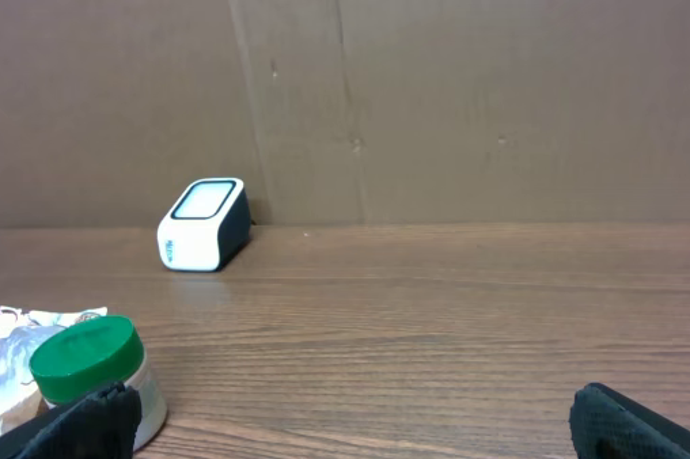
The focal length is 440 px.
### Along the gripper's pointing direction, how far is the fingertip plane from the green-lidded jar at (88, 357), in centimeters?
16.0 cm

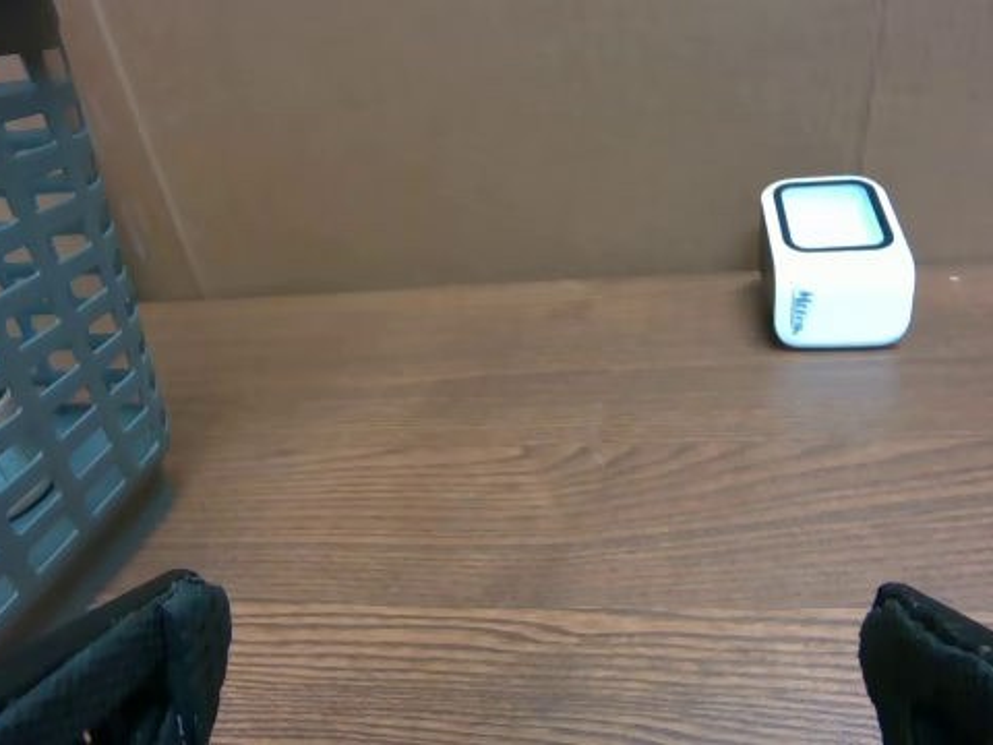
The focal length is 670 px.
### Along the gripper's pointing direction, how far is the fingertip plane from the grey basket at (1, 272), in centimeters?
18.7 cm

